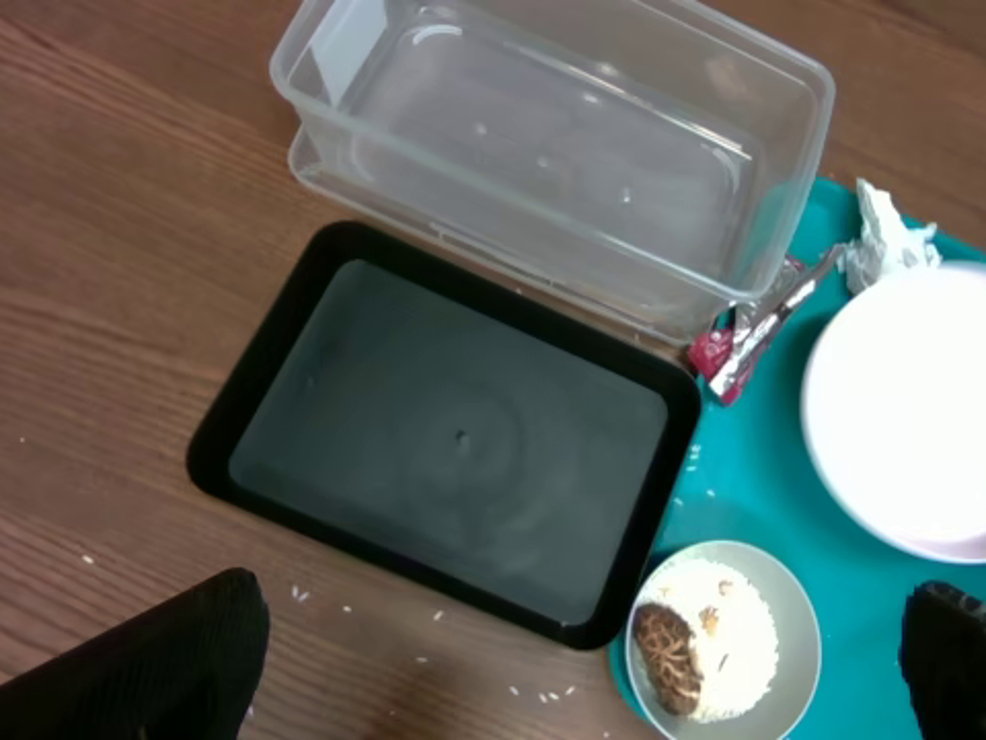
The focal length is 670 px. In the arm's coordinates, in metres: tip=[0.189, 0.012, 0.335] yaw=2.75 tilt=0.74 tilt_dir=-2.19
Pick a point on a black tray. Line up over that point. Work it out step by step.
Black tray: at (442, 428)
Where the gripper would land: (475, 562)
Gap right in the image ≈ -0.025 m
Gap up in the image ≈ 0.084 m
Image right, in the arm's axes = (cos(yaw), sin(yaw)) = (cos(2.75), sin(2.75)) = (-0.924, 0.382)
Image up, in the arm's axes = (-sin(yaw), cos(yaw)) = (-0.382, -0.924)
Move = gap right * image right + gap up * image up = -0.025 * (-0.924, 0.382) + 0.084 * (-0.382, -0.924) = (-0.009, -0.087) m
New position = tip + move = (0.189, 0.012) + (-0.009, -0.087) = (0.180, -0.075) m
Distance to move = sqrt((-0.009)^2 + (-0.087)^2) = 0.087 m
Lined up to begin with (within 0.02 m)? 0.087 >= 0.02, so no
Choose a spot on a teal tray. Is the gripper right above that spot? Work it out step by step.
Teal tray: at (752, 494)
Where the gripper would land: (475, 562)
Gap right in the image ≈ 0.186 m
Gap up in the image ≈ 0.047 m
Image right, in the arm's axes = (cos(yaw), sin(yaw)) = (cos(2.75), sin(2.75)) = (-0.924, 0.382)
Image up, in the arm's axes = (-sin(yaw), cos(yaw)) = (-0.382, -0.924)
Move = gap right * image right + gap up * image up = 0.186 * (-0.924, 0.382) + 0.047 * (-0.382, -0.924) = (-0.190, 0.028) m
New position = tip + move = (0.189, 0.012) + (-0.190, 0.028) = (-0.001, 0.040) m
Distance to move = sqrt((-0.190)^2 + 0.028^2) = 0.192 m
Lined up (within 0.02 m)? 0.192 >= 0.02, so no
